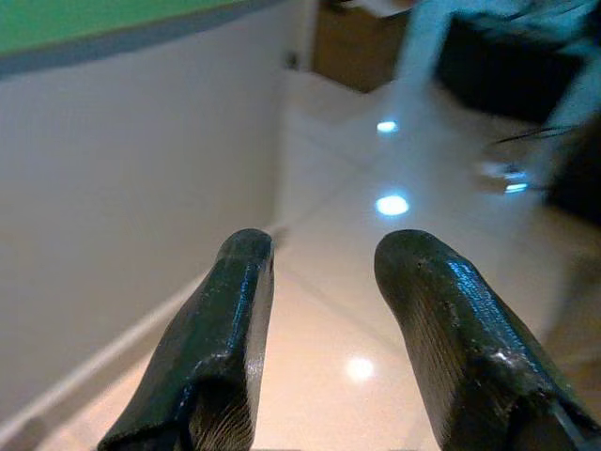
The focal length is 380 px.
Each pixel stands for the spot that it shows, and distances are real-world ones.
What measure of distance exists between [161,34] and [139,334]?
58.0 cm

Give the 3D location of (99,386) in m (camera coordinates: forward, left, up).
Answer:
(0.747, 0.396, -0.322)

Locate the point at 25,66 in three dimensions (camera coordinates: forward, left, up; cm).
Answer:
(38.6, 27.9, 16.0)

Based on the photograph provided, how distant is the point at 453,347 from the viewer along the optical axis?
0.209 feet

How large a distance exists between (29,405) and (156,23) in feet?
2.203

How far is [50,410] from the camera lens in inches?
27.13

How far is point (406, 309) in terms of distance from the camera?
8.4 centimetres

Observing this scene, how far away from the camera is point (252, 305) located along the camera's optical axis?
0.067 m

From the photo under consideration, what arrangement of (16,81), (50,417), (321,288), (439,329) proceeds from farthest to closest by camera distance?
(321,288), (50,417), (16,81), (439,329)

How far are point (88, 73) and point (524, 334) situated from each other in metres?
0.506

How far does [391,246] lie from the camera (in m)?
0.093

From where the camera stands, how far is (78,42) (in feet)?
1.343

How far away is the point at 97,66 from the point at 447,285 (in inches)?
19.40

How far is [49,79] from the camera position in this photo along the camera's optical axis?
408mm

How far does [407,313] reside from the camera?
0.083m

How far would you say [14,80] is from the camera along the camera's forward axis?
38.5cm

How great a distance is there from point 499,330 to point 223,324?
1.73 inches

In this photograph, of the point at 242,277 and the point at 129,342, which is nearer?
the point at 242,277

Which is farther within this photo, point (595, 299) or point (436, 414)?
point (595, 299)

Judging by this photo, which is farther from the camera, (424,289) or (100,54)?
(100,54)

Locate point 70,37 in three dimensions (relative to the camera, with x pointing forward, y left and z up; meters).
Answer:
(0.401, 0.243, 0.197)

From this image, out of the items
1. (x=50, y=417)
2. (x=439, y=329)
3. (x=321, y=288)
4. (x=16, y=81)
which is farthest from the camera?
(x=321, y=288)

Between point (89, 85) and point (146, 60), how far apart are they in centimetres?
7.8
